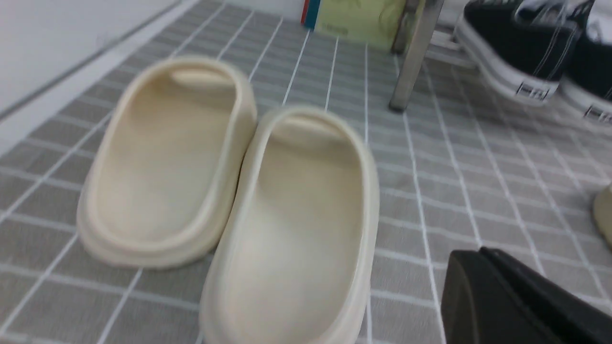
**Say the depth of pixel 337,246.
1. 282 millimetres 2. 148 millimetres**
1

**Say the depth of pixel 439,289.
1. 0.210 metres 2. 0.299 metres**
2

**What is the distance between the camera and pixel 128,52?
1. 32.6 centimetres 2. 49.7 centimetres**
2

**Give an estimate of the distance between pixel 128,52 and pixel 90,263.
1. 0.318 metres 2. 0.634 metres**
1

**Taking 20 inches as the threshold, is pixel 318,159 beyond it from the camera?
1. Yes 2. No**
2

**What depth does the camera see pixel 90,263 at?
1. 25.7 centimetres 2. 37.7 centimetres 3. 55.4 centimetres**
1

